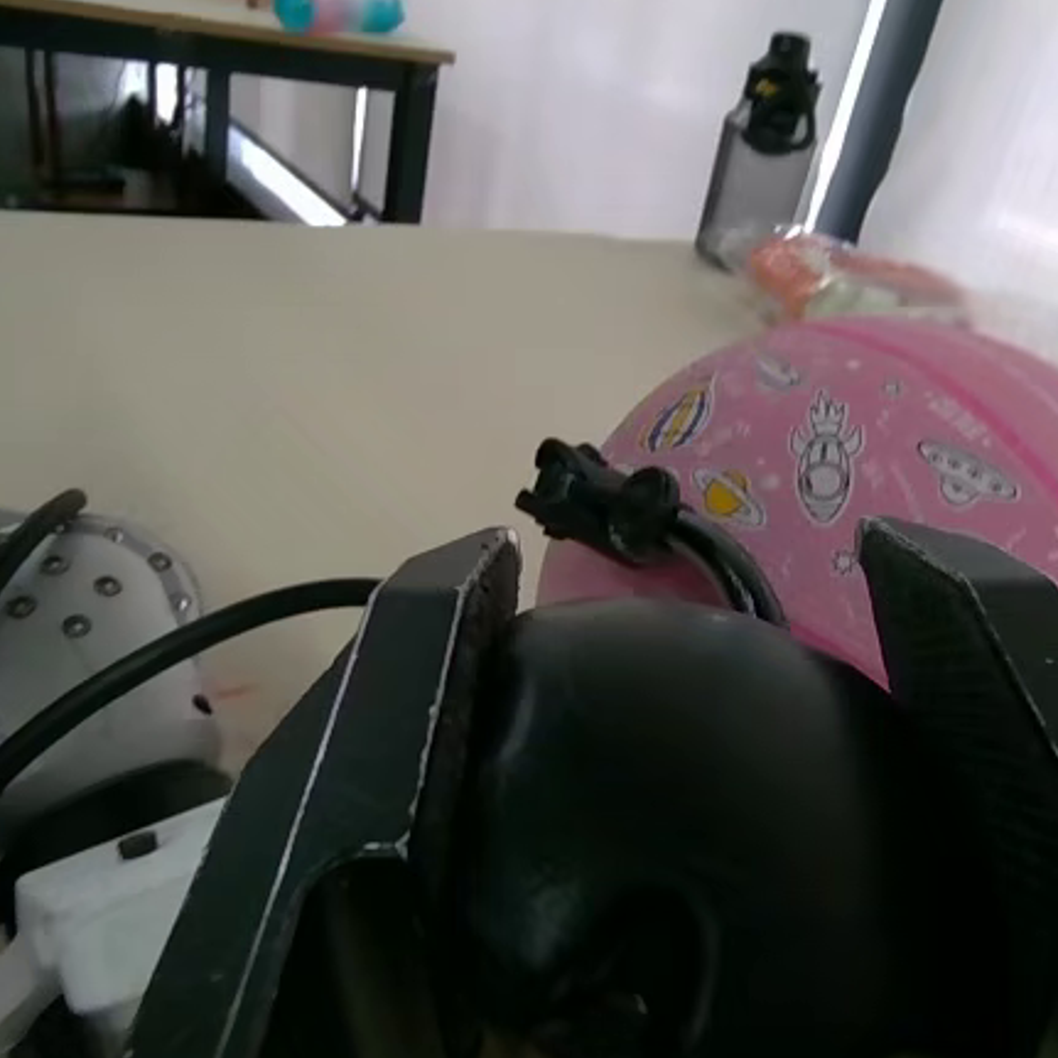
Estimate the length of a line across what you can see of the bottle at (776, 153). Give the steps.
Physical size ~ 8.5 cm
Endpoints: (720, 140), (810, 162)
Apparent size = sqrt((810 - 720)**2 + (162 - 140)**2) = 93 px
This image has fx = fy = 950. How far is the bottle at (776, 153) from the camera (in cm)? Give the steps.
Distance from the camera = focal length * physical size / apparent size = 950 * 8.5 / 93 = 86.8 cm
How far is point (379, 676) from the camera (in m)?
0.067
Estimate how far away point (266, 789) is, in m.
0.061
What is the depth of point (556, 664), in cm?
7.4
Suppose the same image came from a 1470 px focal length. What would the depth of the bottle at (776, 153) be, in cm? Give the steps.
Distance from the camera = focal length * physical size / apparent size = 1470 * 8.5 / 93 = 134.4 cm
